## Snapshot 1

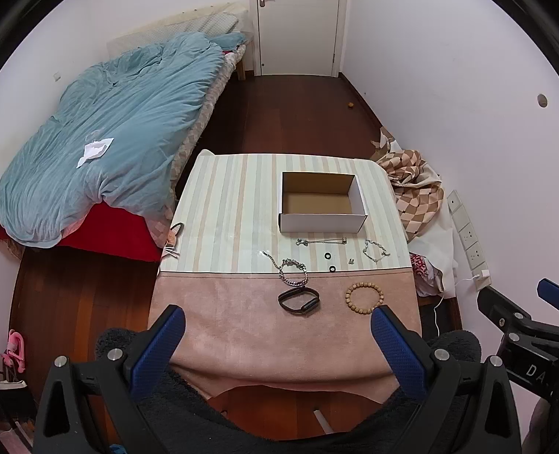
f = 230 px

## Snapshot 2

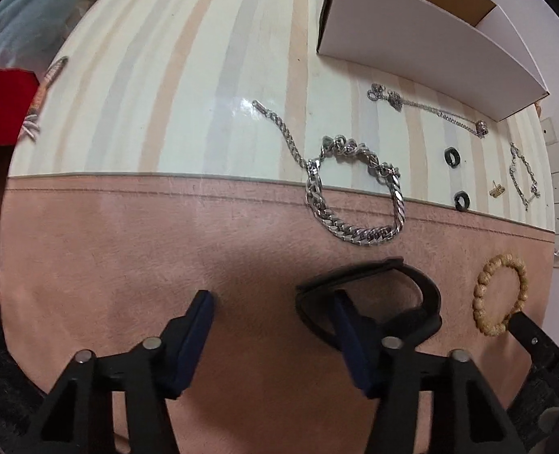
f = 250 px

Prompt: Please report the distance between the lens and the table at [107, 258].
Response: 120 mm.

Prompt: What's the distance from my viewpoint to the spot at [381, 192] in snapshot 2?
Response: 132 mm.

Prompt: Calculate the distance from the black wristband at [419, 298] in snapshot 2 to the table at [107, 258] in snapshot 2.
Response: 188 mm.

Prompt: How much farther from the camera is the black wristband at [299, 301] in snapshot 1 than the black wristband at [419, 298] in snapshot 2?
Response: 285 mm.

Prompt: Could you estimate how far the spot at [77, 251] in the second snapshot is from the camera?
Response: 119 mm.

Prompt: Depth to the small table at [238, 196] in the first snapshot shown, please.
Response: 552 mm.

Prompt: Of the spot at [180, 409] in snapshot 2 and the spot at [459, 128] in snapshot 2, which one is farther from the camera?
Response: The spot at [459, 128] in snapshot 2.

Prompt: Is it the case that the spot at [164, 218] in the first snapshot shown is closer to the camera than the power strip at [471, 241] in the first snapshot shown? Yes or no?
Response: Yes.

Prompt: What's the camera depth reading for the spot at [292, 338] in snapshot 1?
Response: 376 mm.

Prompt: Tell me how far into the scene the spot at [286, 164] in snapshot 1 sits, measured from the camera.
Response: 617 mm.

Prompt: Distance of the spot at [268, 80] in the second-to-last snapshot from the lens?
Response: 2011 mm.

